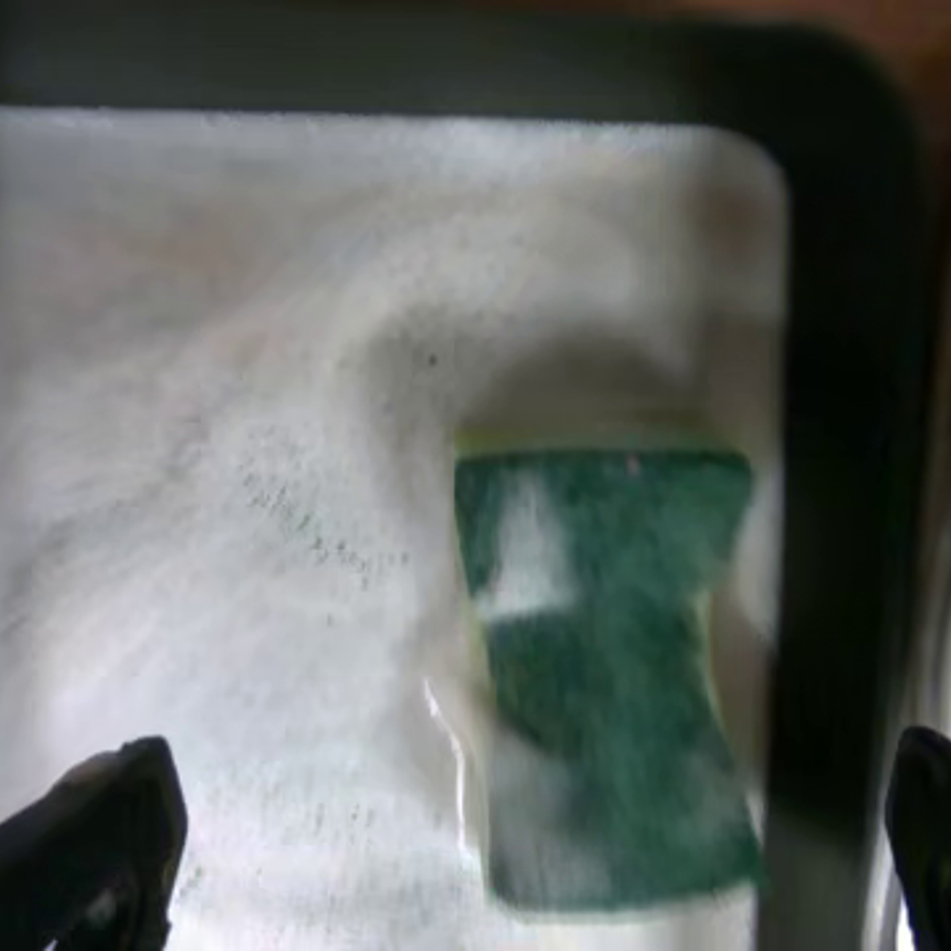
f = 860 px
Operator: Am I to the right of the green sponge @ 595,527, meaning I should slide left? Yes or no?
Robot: no
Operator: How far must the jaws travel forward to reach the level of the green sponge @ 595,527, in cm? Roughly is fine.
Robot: Around 6 cm forward.
